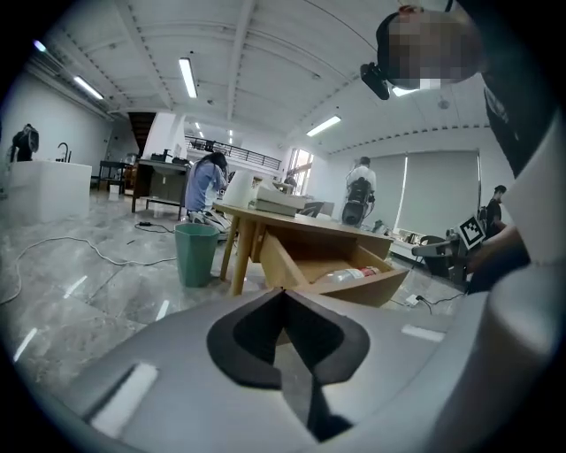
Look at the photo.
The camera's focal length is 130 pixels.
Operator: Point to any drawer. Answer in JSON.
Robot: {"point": [355, 287]}
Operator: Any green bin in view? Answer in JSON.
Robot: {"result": true}
